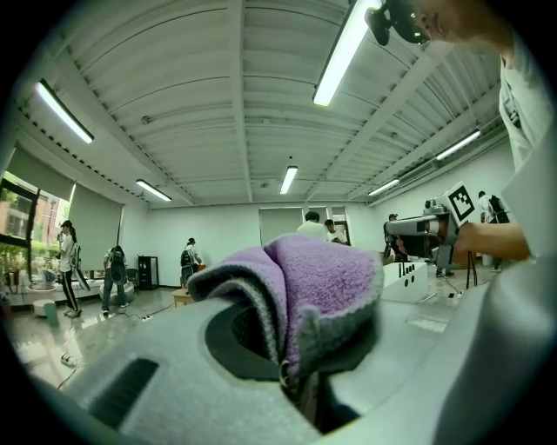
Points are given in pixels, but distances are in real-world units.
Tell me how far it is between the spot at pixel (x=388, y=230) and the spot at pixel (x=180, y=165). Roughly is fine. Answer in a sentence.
The spot at pixel (x=180, y=165) lies at a distance from the spot at pixel (x=388, y=230) of about 3.3 m.

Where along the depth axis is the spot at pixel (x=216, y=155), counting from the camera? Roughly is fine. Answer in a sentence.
Looking through the camera, the spot at pixel (x=216, y=155) is about 2.2 m away.

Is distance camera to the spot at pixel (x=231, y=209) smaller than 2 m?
No

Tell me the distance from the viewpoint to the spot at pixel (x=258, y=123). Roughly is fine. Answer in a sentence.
Along the camera's viewing axis, the spot at pixel (x=258, y=123) is 1.7 m out.

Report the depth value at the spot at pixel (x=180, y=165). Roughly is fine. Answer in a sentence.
The distance between the lens and the spot at pixel (x=180, y=165) is 2.2 m.

